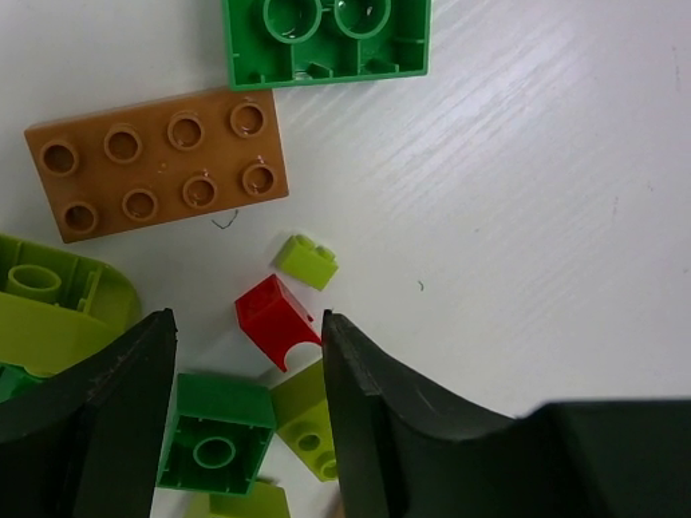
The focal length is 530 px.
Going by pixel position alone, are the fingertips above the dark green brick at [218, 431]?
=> yes
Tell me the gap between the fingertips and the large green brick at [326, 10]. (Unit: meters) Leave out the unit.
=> 0.083
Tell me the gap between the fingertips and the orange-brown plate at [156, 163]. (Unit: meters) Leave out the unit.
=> 0.050
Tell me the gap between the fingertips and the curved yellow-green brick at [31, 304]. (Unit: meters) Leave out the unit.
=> 0.056
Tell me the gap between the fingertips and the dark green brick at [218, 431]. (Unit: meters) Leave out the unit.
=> 0.040
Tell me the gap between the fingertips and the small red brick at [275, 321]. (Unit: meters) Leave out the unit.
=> 0.011
